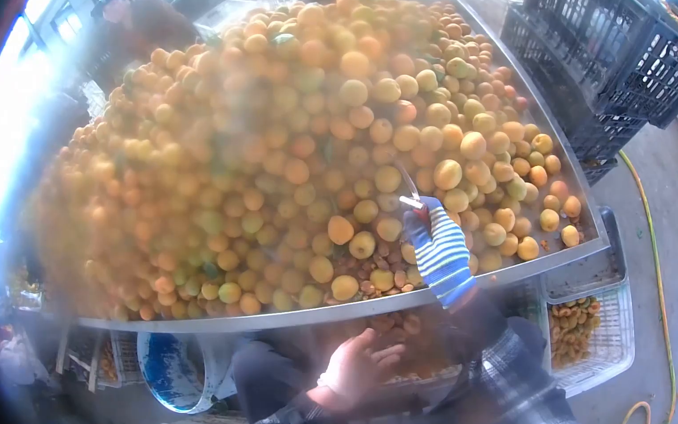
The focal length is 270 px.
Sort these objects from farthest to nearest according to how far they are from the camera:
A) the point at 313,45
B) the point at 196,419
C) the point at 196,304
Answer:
the point at 196,419 → the point at 196,304 → the point at 313,45

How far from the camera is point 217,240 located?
516 mm

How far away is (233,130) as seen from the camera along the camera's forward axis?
48.2 cm

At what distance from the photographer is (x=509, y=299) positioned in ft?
2.274

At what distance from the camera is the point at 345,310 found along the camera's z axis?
1.349ft

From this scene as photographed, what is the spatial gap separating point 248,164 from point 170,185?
0.210 meters

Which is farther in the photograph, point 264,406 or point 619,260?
point 619,260

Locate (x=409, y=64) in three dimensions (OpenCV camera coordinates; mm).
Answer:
(126, -289, 466)

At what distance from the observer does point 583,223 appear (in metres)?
0.399

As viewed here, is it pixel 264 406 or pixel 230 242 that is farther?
pixel 230 242

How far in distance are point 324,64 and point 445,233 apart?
0.349 meters

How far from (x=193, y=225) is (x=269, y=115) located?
0.273 m

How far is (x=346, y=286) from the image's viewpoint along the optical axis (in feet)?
1.450

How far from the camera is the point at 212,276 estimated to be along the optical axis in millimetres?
496

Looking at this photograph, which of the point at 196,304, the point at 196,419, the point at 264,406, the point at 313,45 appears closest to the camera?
the point at 264,406

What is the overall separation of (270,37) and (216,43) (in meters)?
0.122

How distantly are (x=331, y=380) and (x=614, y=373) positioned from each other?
2.532 ft

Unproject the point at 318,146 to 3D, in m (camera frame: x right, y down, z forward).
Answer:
(-0.040, -0.119, 0.489)

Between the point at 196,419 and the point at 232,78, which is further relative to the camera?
the point at 196,419

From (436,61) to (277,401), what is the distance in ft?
2.392

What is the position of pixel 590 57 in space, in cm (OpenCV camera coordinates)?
(52.4, -35.9, 32.8)

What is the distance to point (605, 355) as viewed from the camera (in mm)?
447

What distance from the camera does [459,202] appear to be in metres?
0.408
